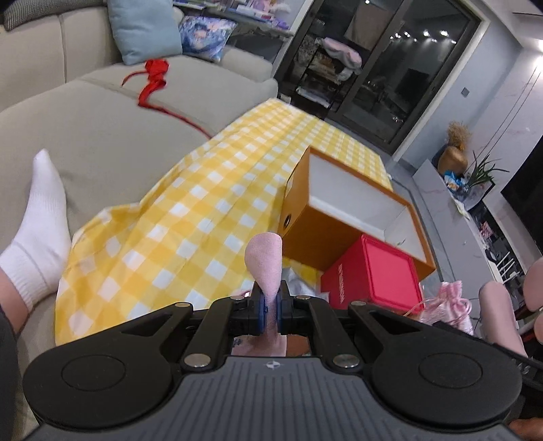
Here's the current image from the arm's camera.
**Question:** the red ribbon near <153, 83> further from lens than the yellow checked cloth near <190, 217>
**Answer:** yes

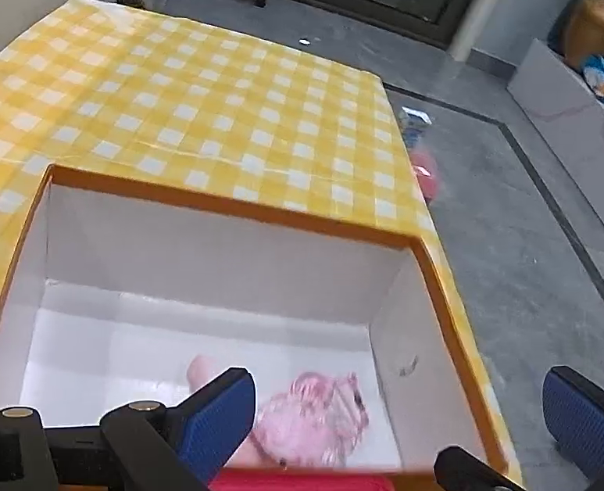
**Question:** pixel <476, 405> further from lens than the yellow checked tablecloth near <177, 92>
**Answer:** no

